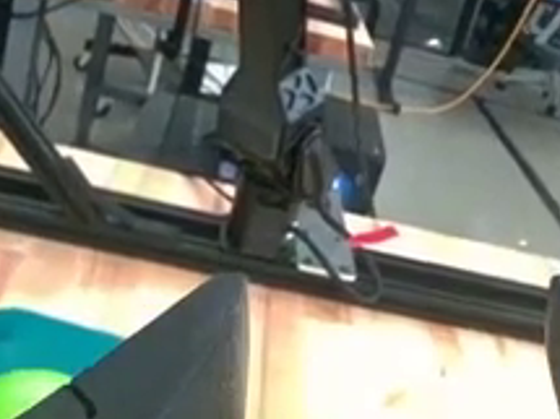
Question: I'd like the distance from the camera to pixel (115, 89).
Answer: The camera is 288.6 cm from pixel (115, 89).

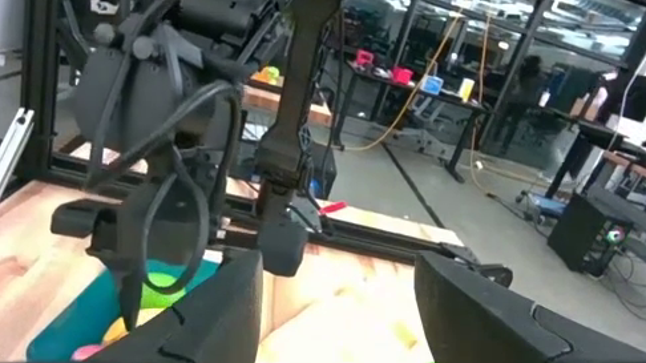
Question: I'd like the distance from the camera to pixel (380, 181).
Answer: The camera is 371.7 cm from pixel (380, 181).

